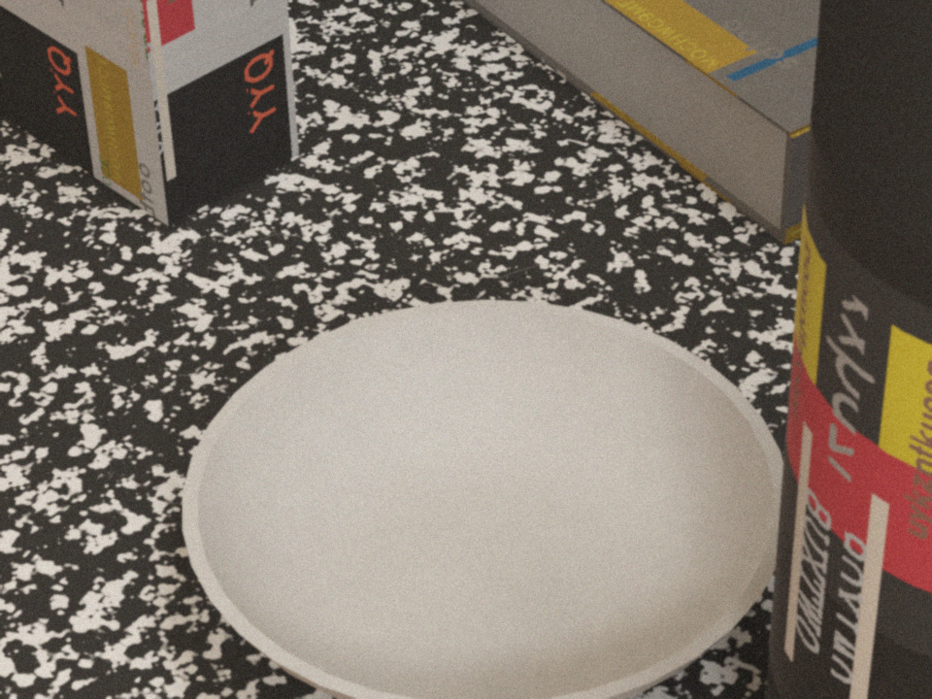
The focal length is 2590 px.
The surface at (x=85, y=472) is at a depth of 54.0 centimetres.
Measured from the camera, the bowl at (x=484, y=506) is 52.4 centimetres away.
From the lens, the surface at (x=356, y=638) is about 49.6 centimetres away.
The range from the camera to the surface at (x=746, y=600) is 47.2 centimetres.
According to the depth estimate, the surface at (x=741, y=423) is 51.1 centimetres from the camera.
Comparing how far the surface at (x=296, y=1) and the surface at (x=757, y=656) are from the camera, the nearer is the surface at (x=757, y=656).
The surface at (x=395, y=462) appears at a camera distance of 53.2 centimetres.
